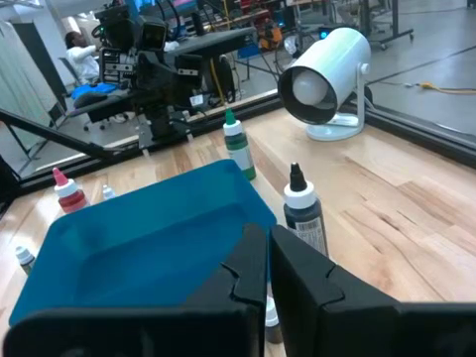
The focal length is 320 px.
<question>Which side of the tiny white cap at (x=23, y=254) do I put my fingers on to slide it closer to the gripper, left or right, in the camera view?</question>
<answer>left</answer>
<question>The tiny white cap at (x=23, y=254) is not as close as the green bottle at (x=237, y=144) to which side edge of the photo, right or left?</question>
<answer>right</answer>
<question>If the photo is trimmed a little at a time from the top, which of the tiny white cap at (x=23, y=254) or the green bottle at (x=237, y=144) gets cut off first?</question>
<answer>the green bottle</answer>
